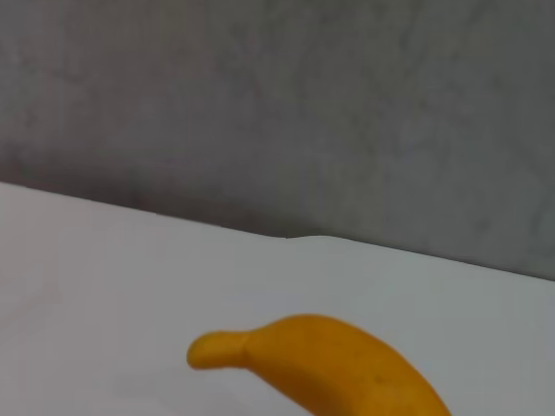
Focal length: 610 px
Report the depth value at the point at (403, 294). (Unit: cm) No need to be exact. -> 50 cm.
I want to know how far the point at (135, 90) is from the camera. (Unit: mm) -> 523 mm.
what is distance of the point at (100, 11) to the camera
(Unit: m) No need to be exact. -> 0.50 m.
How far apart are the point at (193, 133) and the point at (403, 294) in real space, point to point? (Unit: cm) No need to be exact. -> 22 cm.
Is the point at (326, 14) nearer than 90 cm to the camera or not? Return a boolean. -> True
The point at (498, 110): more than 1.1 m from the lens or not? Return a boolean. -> False
